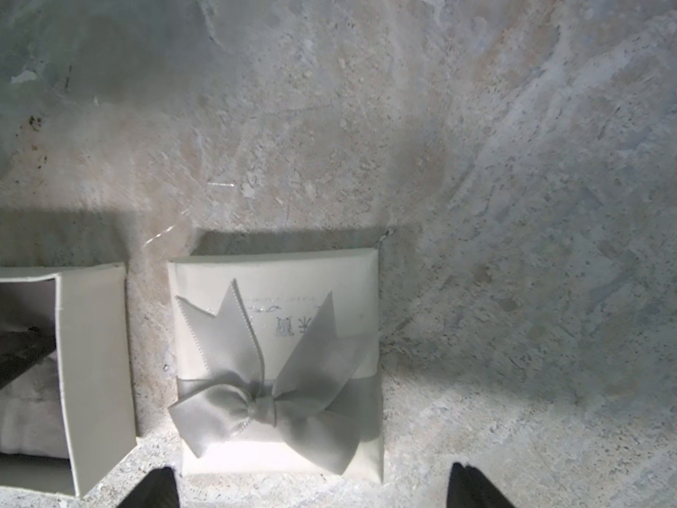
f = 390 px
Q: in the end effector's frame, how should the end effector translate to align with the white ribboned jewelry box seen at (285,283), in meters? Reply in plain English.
Move the gripper 0.007 m to the left and 0.026 m up.

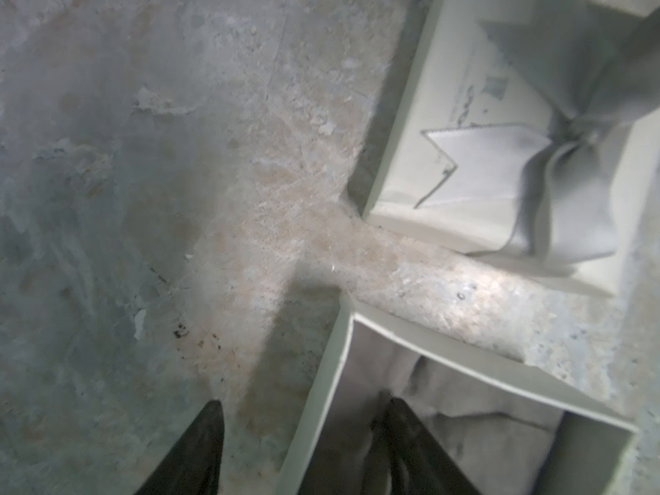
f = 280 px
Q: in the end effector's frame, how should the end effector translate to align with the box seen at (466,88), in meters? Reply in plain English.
Move the gripper 0.053 m to the right and 0.092 m up.

